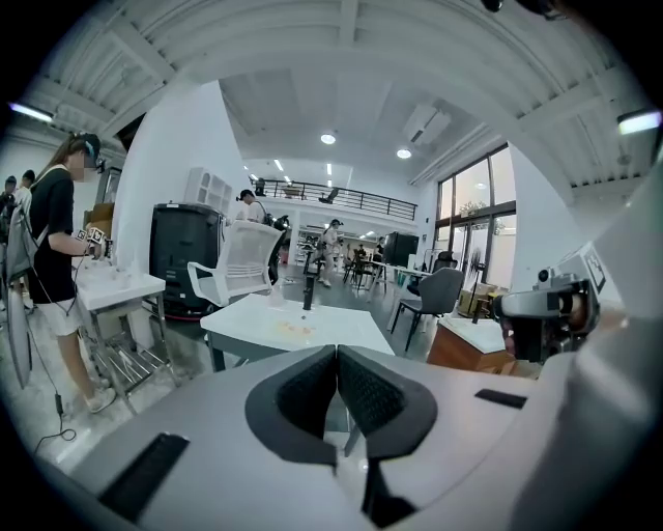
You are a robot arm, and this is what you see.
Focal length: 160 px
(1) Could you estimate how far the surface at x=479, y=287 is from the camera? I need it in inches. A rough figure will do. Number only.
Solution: 116
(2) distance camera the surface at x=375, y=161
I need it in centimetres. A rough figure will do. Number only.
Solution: 605
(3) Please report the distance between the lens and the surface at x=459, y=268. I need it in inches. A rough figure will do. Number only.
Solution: 164
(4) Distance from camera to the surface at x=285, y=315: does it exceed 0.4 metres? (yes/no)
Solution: yes
